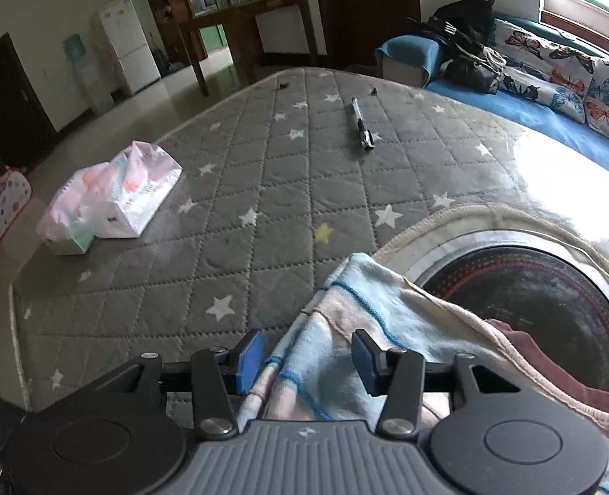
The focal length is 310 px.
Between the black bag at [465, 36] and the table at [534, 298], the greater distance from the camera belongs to the black bag.
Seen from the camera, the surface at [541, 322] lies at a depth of 18.1 centimeters.
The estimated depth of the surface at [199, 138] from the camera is 43.9 centimeters.
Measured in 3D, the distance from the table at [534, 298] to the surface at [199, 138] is 47.6 centimeters.
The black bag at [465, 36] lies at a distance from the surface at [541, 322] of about 145.8 centimeters.
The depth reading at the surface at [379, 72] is 121.2 centimeters.
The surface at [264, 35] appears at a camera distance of 254.0 centimeters.
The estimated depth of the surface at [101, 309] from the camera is 25.9 centimeters.
